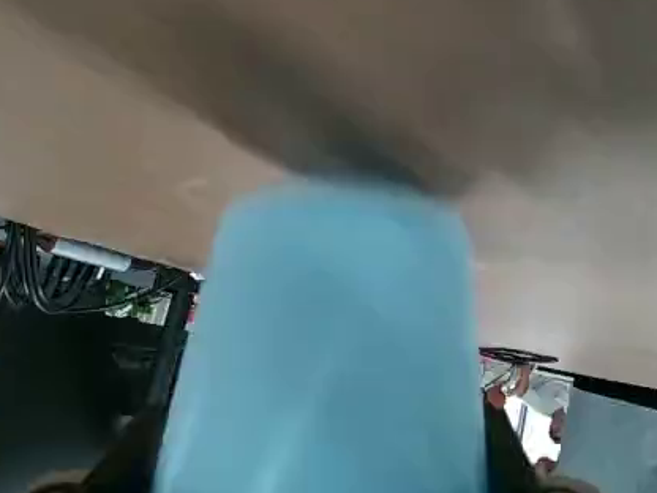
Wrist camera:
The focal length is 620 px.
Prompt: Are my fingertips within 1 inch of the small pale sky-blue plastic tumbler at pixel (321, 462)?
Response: no

